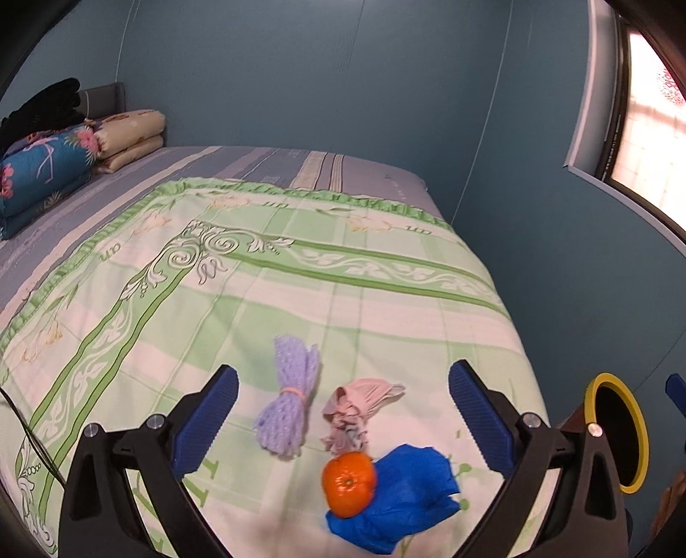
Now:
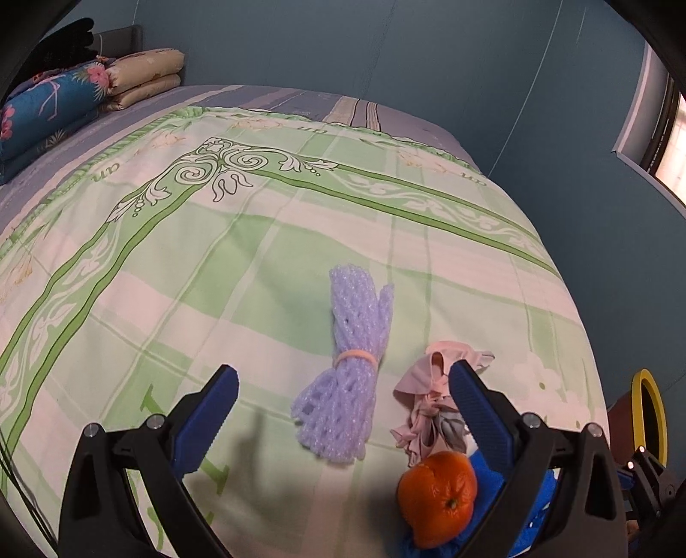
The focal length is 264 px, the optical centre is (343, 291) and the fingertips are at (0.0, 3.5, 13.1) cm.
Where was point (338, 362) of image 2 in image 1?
[279, 395]
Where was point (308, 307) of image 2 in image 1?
[266, 361]
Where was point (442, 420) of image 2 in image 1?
[347, 430]
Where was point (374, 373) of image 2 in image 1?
[301, 401]
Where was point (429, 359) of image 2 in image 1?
[335, 392]
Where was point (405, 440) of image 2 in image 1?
[328, 444]
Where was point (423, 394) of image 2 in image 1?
[332, 414]
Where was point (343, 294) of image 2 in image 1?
[280, 353]
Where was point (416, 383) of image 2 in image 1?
[331, 407]
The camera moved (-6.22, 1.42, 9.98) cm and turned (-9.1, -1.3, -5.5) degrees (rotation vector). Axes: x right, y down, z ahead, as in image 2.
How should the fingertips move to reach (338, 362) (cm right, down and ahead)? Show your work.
In image 1: (279, 395)
Lens distortion: too large to triangulate
Depth: about 15.0 cm
Right of the camera = (x - centre x) * depth / focal length = (338 - 343) * 15.0 / 264 = -0.3 cm
Down from the camera = (y - centre y) * depth / focal length = (362 - 291) * 15.0 / 264 = 4.0 cm
Offset = (right, down, depth) - fingertips = (-0.3, 4.0, 15.0) - (0.0, 3.5, 13.1) = (-0.3, 0.5, 1.9) cm
Between the fingers? no
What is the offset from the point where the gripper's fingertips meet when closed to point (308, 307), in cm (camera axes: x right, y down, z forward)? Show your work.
In image 1: (266, 361)
Lens distortion: too large to triangulate
Depth: about 21.0 cm
Right of the camera = (x - centre x) * depth / focal length = (308 - 343) * 21.0 / 264 = -2.8 cm
Down from the camera = (y - centre y) * depth / focal length = (307 - 291) * 21.0 / 264 = 1.3 cm
Offset = (right, down, depth) - fingertips = (-2.8, 1.3, 21.0) - (0.0, 3.5, 13.1) = (-2.8, -2.2, 7.9) cm
Between the fingers? no
